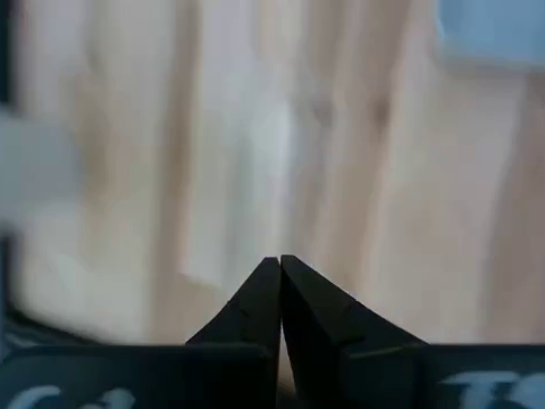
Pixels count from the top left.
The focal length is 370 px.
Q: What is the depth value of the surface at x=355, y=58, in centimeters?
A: Around 30.4 centimeters.
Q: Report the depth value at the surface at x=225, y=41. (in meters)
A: Around 0.328 meters.
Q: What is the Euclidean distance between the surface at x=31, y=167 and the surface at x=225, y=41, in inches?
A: Around 8.2 inches.
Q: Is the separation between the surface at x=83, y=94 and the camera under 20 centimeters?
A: Nope.
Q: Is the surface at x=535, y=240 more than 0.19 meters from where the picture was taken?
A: Yep.
